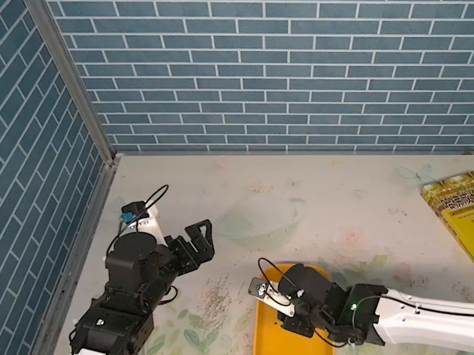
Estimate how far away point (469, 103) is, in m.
1.135
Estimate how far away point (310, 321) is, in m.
0.670
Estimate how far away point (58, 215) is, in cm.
100.1
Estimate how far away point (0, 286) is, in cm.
79.2
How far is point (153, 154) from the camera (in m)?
1.266
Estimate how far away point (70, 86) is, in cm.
105.1
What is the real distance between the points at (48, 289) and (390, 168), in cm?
96.8
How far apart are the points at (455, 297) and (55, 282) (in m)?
0.974
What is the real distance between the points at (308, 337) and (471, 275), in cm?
49.9
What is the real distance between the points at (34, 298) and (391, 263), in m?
0.836
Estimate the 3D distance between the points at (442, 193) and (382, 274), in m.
0.300
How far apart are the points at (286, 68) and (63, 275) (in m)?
0.778
